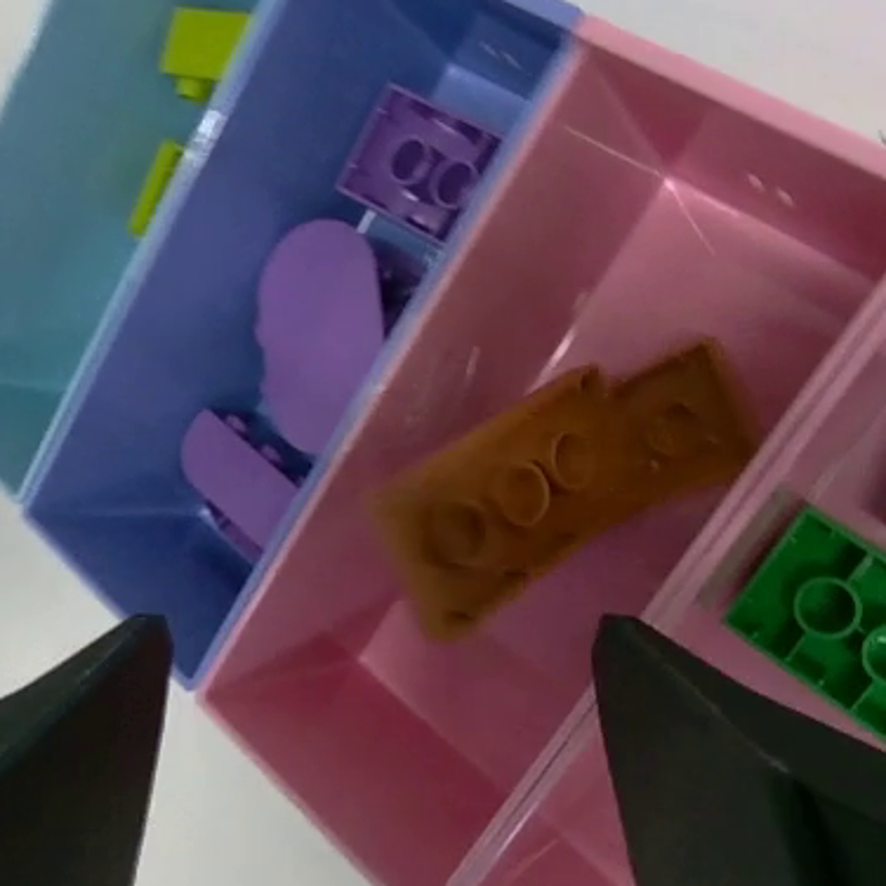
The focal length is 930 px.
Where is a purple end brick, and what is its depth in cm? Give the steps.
Pixel: (415, 168)
Edges: (390, 215), (445, 110)
Size in the image = √((445 − 390)² + (215 − 110)²) = 119 px
Real size ≈ 3.0 cm
Depth = focal length × real size ÷ size in the image = 930 × 3.0 ÷ 119 = 23.4 cm
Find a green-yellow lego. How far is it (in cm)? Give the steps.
Pixel: (206, 34)
Edges: (179, 95), (213, 10)
Size in the image = √((213 − 179)² + (95 − 10)²) = 92 px
Real size ≈ 2.6 cm
Depth = focal length × real size ÷ size in the image = 930 × 2.6 ÷ 92 = 26.3 cm
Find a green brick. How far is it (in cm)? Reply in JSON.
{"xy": [830, 606], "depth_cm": 19.5}
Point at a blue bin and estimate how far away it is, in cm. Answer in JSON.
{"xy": [38, 246], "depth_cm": 29.0}
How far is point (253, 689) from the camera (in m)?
0.227
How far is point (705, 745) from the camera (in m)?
0.099
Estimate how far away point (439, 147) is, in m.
0.243
